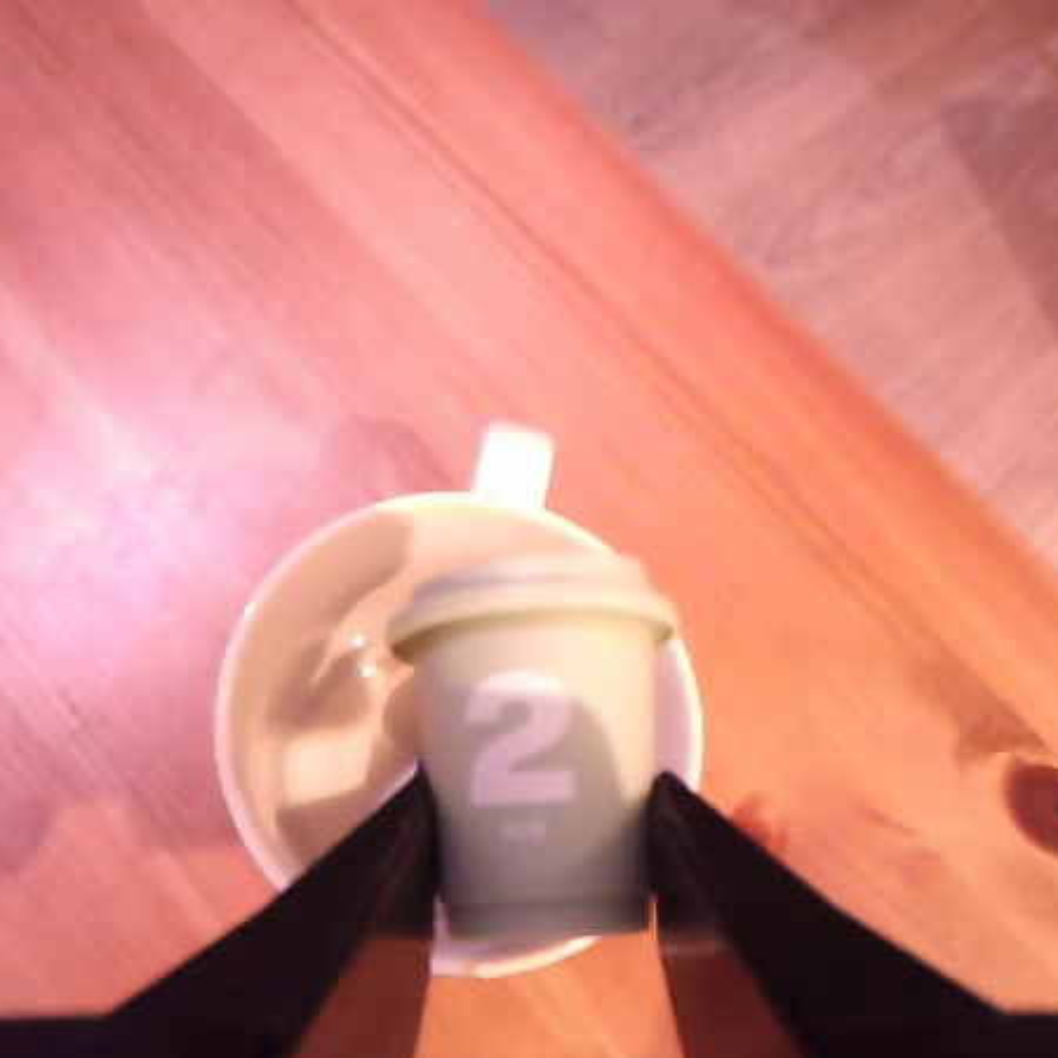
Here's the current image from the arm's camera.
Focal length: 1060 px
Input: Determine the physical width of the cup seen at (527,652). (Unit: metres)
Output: Around 0.027m across.
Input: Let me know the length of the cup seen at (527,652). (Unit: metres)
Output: Probably 0.041m.
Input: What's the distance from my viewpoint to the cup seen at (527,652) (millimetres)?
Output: 116mm, roughly.
